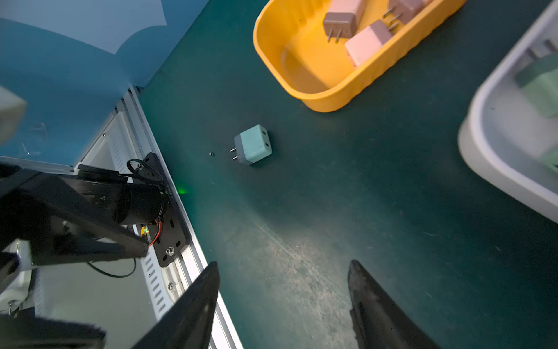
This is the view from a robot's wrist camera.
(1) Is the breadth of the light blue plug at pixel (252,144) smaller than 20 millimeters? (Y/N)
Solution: N.
